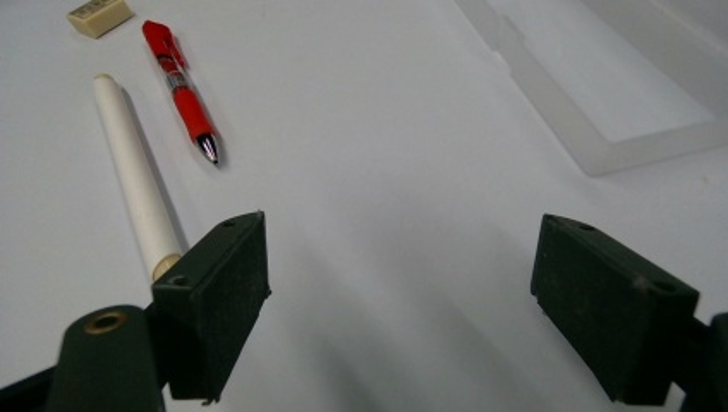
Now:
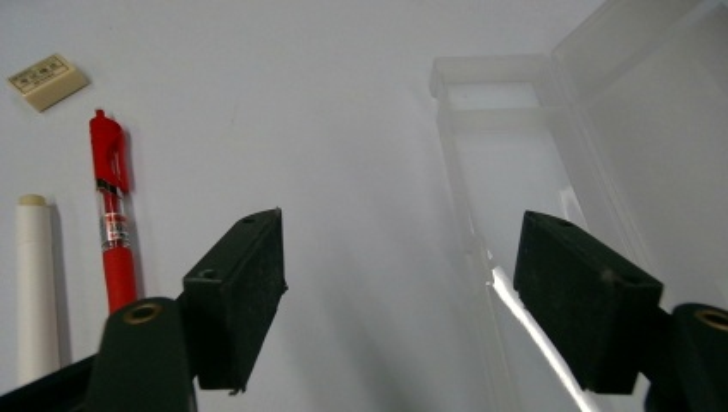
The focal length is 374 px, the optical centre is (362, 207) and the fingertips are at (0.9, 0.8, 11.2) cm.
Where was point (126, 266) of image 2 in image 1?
[195, 101]
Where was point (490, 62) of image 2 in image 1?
out of view
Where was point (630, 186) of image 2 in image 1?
out of view
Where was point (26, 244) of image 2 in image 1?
[106, 100]
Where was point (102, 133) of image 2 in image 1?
[154, 31]
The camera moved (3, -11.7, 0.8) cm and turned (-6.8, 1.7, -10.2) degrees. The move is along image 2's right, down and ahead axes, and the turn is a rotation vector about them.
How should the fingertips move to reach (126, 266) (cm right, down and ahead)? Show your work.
In image 1: (195, 101)
Lens distortion: small
Without the rotation = (195, 101) rotated by (6.8, -1.7, 10.2) degrees = (200, 18)
Parallax in y = 18 - 266 = -248 px
Pixels from centre = 18 - 207 = -189 px
Depth = (focal length · move down - pixels from centre · move ahead) / parallax = (374 · (-11.7) - (-189) · 0.8) / (-248) = (-4375.8 - (-151.2)) / (-248) = -4224.6 / (-248) = 17.0 cm
Right of the camera = (x - centre x) · depth / focal length = (126 - 362) · 17.0 / 374 = -10.7 cm
Down from the camera = (y - centre y) · depth / focal length = (266 - 207) · 17.0 / 374 = 2.7 cm
Offset = (right, down, depth) - fingertips = (-10.7, 2.7, 17.0) - (0.9, 0.8, 11.2) = (-11.6, 1.9, 5.8) cm
Between the fingers? no
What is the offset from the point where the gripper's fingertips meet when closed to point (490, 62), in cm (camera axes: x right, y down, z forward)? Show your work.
In image 1: out of view, so can't triangulate
Estimated depth ≈ 23.3 cm
Right of the camera = (x - centre x) · depth / focal length = (490 - 362) · 23.3 / 374 = 8.0 cm
Down from the camera = (y - centre y) · depth / focal length = (62 - 207) · 23.3 / 374 = -9.0 cm
Offset = (right, down, depth) - fingertips = (8.0, -9.0, 23.3) - (0.9, 0.8, 11.2) = (7.1, -9.8, 12.1) cm
Between the fingers? no
